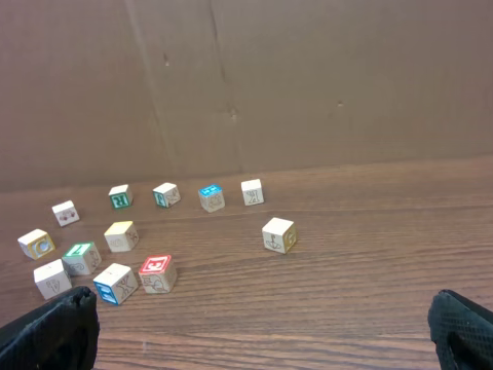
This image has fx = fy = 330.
Question: The gripper must shift which way to line up with the blue-topped cube at (211,195), left or right?
a) left b) right
Answer: a

Question: Could you say whether the letter cube at (115,282) or the green-bordered white cube at (81,258) is closer to the end effector tips?
a) the letter cube b) the green-bordered white cube
Answer: a

Question: What side-to-side motion aligns the claw with the red-faced cube at (158,270)?
a) right 0.126 m b) left 0.126 m
Answer: b

